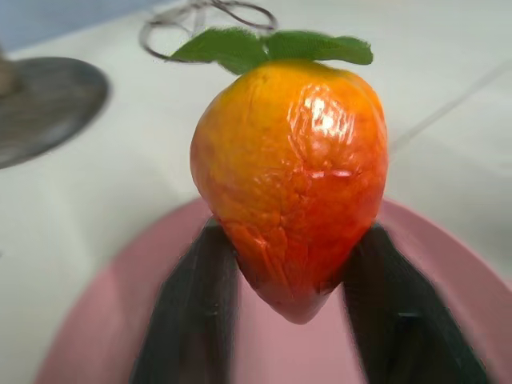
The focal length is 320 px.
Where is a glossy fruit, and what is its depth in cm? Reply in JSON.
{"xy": [289, 152], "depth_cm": 6.4}
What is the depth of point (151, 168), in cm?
23.4
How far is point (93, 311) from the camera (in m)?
0.147
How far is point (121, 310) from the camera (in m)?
0.149
